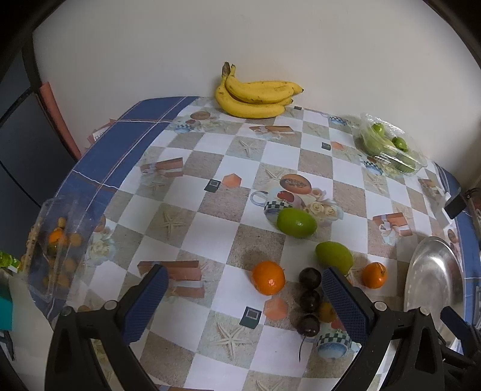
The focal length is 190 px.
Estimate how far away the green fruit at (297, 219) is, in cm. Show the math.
Physical size ≈ 3.5 cm
Edges: (292, 236), (301, 210)
Size in the image = √((301 − 292)² + (236 − 210)²) = 28 px
Depth = focal length × physical size / size in the image = 190 × 3.5 / 28 = 23.8 cm
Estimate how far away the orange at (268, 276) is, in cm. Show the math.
Physical size ≈ 3.5 cm
Edges: (256, 289), (279, 266)
Size in the image = √((279 − 256)² + (289 − 266)²) = 33 px
Depth = focal length × physical size / size in the image = 190 × 3.5 / 33 = 20.2 cm
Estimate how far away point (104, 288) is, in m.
0.204
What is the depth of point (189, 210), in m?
0.273
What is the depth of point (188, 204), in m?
0.278
